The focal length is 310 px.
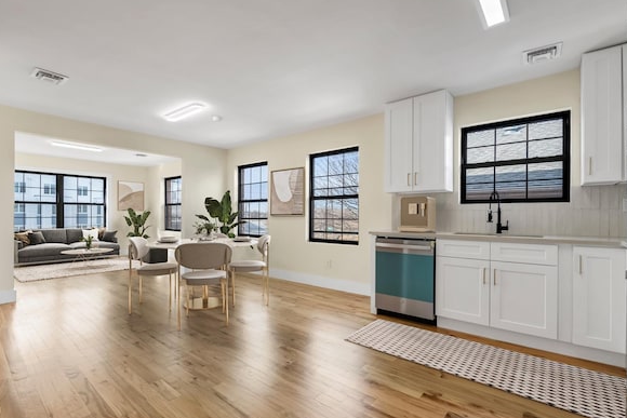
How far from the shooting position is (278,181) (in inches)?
225

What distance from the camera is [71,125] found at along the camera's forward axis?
178 inches

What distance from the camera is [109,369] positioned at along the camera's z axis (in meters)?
2.20

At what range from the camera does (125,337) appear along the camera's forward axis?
9.16ft

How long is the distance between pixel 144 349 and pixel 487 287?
10.1ft

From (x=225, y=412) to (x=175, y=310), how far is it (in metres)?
2.20

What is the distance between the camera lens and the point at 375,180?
450 centimetres

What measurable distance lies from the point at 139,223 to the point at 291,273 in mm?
5444

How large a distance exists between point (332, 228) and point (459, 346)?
2.67 m

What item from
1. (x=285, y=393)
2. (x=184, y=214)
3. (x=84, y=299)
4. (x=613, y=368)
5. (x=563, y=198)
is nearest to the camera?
(x=285, y=393)

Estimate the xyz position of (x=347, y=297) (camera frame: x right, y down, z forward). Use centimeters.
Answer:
(47, 125, 440)

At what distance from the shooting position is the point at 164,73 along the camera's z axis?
10.3 feet

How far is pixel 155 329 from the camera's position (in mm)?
3003

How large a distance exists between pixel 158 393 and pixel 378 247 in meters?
2.56

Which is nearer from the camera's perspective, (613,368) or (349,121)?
(613,368)

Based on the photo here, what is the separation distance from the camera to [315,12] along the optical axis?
2.22 m

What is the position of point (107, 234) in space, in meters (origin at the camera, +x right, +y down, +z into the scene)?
(-5.46, 0.69, 8.14)

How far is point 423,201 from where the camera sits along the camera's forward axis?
363cm

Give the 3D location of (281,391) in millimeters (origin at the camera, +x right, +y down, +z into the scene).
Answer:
(-208, 1178, 1997)

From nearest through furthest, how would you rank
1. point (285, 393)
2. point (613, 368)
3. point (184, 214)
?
point (285, 393), point (613, 368), point (184, 214)

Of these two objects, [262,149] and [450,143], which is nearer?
[450,143]

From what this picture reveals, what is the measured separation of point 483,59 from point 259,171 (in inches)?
166

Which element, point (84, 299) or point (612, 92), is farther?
point (84, 299)
